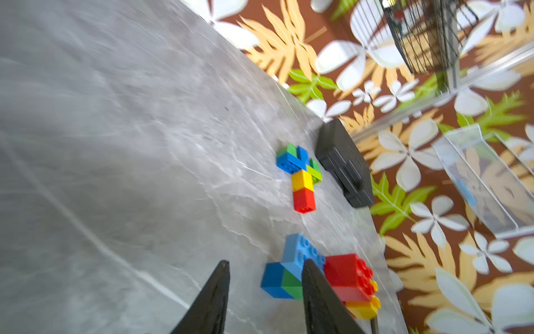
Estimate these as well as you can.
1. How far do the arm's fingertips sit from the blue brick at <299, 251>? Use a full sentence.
The distance separating the blue brick at <299, 251> from the fingertips is 11.0 cm.
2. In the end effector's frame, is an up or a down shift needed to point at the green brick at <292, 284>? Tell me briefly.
Go down.
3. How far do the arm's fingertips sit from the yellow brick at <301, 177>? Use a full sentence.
The distance separating the yellow brick at <301, 177> from the fingertips is 30.9 cm.
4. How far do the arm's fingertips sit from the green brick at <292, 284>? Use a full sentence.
The distance separating the green brick at <292, 284> from the fingertips is 16.3 cm.
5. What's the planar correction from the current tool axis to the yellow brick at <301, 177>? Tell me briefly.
You'd move 7.5 cm right and 11.2 cm down.
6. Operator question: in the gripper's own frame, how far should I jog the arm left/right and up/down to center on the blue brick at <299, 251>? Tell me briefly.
Go 3.5 cm right and 7.4 cm down.
